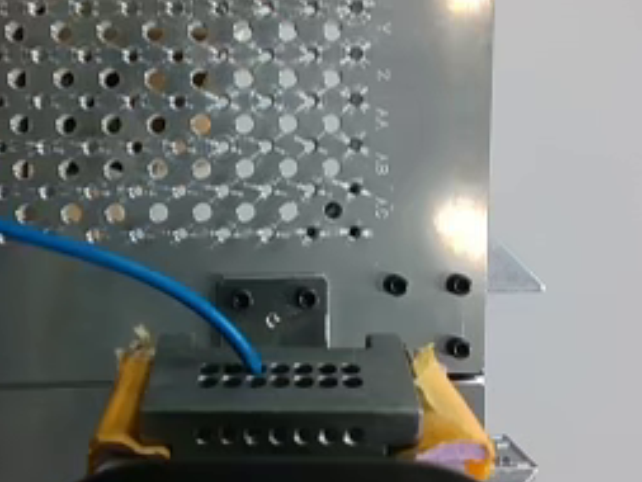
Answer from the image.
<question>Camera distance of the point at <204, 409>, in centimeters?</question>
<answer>10.6 centimeters, roughly.</answer>
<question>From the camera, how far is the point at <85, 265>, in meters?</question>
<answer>The camera is 0.344 meters from the point at <85, 265>.</answer>
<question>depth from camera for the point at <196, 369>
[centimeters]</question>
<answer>The depth is 11.7 centimeters.</answer>
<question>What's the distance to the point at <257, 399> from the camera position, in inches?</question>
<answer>The point at <257, 399> sits about 4.3 inches away.</answer>
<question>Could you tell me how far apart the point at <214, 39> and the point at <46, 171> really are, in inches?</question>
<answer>Close to 3.8 inches.</answer>
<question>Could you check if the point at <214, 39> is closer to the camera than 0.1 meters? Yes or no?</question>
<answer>No</answer>
